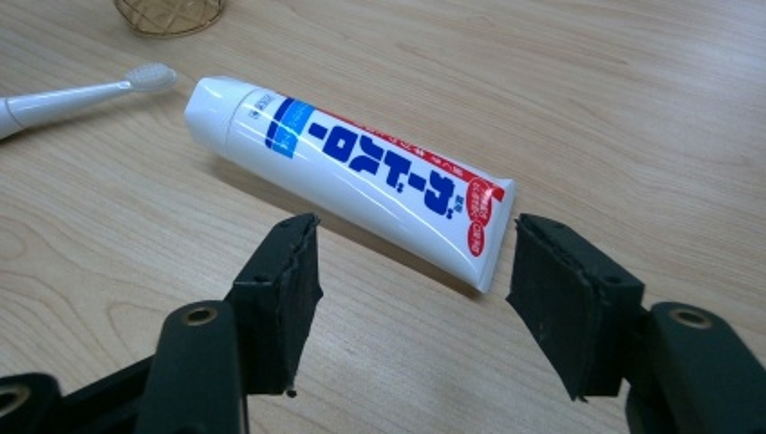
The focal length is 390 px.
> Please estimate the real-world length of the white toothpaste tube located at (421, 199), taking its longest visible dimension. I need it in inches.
6.0 in.
